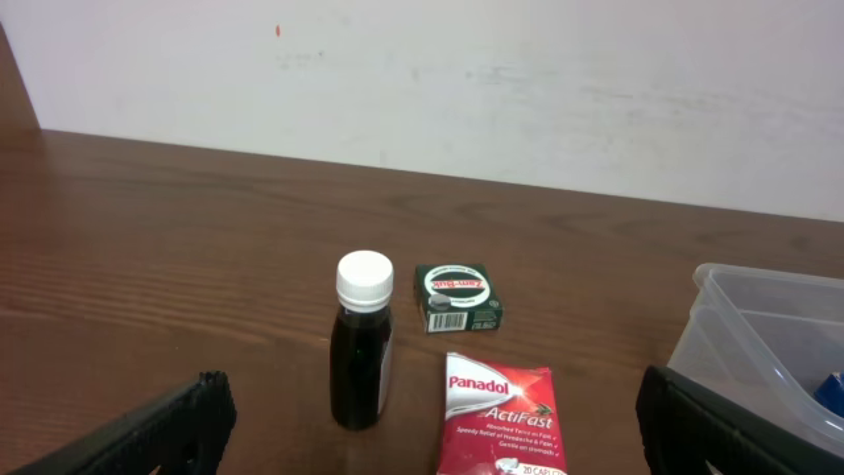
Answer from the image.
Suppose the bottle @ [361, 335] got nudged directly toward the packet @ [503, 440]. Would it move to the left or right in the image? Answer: right
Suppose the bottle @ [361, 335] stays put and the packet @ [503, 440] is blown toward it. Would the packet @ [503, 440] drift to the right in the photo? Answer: no
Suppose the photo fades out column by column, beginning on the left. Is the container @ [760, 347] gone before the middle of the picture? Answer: no
